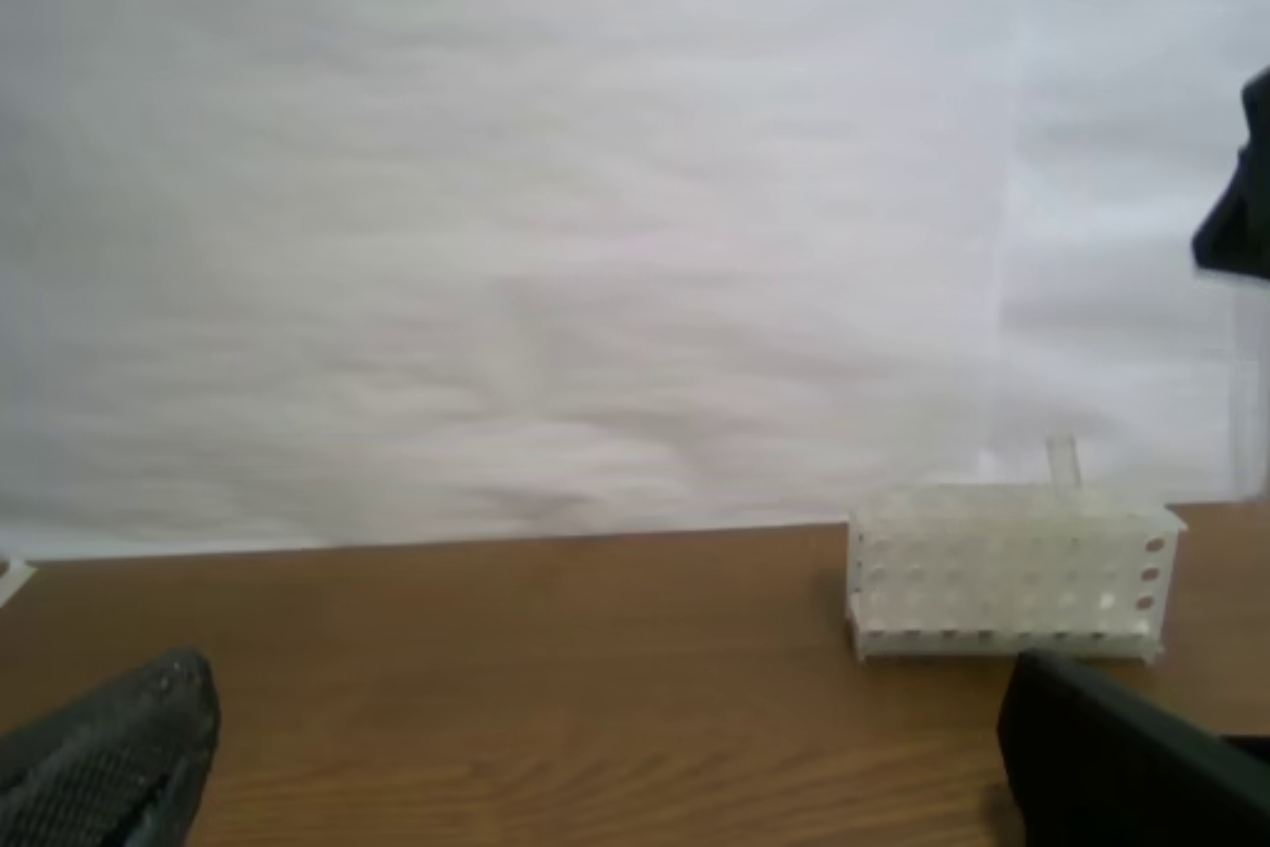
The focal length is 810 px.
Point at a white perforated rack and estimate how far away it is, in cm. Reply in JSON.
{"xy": [994, 569], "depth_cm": 48.6}
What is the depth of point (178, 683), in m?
0.091
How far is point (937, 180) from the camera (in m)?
0.601
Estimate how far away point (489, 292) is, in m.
0.637
